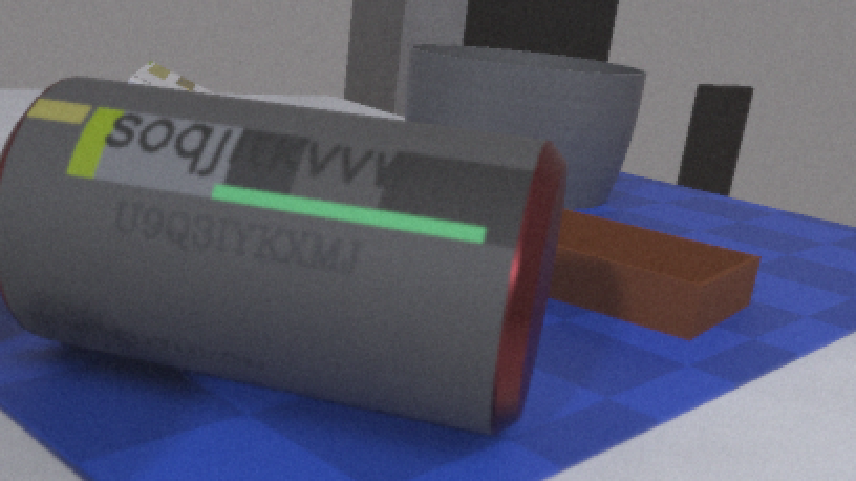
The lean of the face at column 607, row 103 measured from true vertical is 2°.
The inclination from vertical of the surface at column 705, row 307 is 1°.
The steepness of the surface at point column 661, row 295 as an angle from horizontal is 90°.
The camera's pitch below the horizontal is 15°.
